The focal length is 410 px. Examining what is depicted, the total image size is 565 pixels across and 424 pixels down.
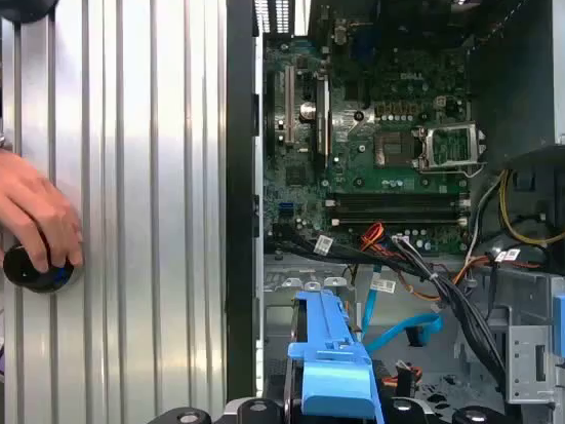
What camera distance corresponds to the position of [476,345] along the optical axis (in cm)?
34.1

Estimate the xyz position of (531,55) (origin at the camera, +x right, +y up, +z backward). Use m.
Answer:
(0.219, 0.137, -0.351)

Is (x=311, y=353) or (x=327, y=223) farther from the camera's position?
(x=327, y=223)

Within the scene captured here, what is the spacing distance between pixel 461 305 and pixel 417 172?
0.159 meters

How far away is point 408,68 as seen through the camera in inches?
18.25

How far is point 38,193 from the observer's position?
0.433 metres

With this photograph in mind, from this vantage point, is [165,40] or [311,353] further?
[165,40]

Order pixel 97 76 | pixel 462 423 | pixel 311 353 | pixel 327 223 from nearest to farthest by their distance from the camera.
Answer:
pixel 462 423 → pixel 311 353 → pixel 327 223 → pixel 97 76

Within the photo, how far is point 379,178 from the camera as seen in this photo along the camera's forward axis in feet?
1.505

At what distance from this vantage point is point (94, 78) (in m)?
0.487

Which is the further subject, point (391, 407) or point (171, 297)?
point (171, 297)

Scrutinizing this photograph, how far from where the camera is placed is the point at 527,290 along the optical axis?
0.340 m

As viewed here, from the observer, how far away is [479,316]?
36.8 centimetres

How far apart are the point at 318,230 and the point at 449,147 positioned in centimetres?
17.7

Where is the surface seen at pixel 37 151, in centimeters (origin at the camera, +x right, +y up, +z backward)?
(-28.6, 7.1, -48.4)

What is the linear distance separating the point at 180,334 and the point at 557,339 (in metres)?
0.375

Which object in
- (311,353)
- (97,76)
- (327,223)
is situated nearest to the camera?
(311,353)

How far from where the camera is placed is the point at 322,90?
0.393 m

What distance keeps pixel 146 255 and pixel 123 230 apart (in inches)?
1.57

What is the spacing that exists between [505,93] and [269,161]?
0.251 m

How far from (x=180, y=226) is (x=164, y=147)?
3.71 inches

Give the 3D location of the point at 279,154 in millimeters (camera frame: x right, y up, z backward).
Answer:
(-3, 64, -461)

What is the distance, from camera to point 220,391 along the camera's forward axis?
47.0cm
